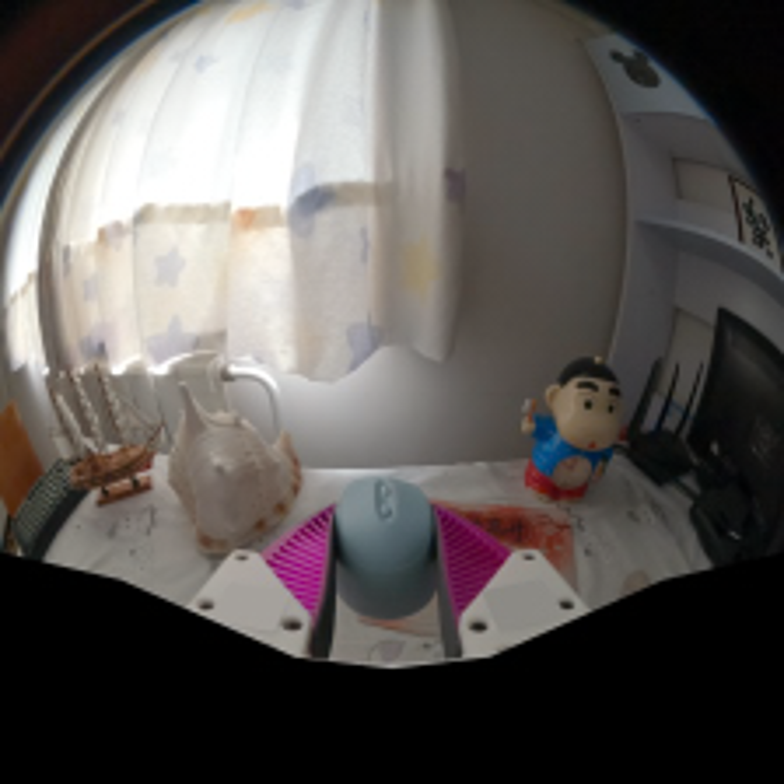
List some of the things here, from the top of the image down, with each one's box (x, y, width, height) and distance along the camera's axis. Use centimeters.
- cartoon boy figurine: [522, 357, 101, 143]; 36.5 cm
- large conch seashell: [168, 385, 133, 168]; 28.8 cm

